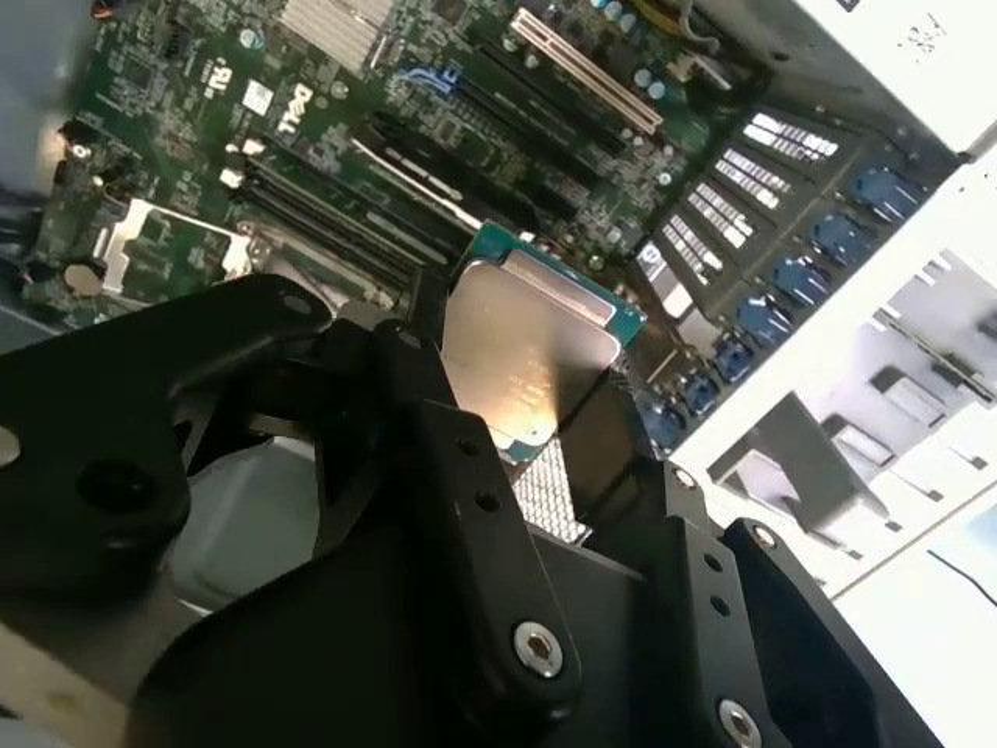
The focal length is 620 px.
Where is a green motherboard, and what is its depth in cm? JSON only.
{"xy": [337, 141], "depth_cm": 32.0}
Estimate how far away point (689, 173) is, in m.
0.330
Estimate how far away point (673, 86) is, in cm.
30.6
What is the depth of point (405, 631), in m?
0.068
